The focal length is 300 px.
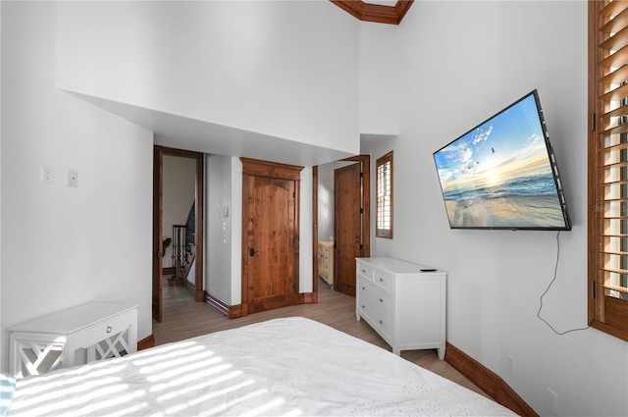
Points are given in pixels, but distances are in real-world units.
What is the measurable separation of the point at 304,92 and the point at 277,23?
70cm

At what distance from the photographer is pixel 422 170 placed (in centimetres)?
321

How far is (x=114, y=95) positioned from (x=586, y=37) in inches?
109

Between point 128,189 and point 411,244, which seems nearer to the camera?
point 128,189

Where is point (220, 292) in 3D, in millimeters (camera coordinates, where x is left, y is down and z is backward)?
(1341, 1207, -4258)

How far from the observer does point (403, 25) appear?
371cm

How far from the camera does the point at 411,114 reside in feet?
11.4

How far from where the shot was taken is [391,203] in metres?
3.99

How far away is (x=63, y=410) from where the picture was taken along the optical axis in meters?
0.99

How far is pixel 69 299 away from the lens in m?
2.04

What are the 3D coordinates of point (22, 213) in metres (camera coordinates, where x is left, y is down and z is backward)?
(1.68, 0.03, -1.71)

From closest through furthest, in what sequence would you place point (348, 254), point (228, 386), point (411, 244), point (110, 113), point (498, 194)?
point (228, 386), point (498, 194), point (110, 113), point (411, 244), point (348, 254)

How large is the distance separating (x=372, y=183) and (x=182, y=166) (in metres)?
4.50

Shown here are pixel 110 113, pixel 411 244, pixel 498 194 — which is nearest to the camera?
pixel 498 194

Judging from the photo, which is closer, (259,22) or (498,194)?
(498,194)

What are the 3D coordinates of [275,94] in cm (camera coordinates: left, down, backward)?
(38, -112, -294)

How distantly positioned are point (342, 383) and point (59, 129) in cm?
229

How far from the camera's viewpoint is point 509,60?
203 cm

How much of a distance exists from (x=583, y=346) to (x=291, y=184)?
3744 millimetres

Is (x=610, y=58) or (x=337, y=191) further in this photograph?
(x=337, y=191)

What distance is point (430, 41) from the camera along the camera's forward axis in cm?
309

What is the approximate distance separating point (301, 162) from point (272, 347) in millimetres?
3179

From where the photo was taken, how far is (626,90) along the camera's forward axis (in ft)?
3.81
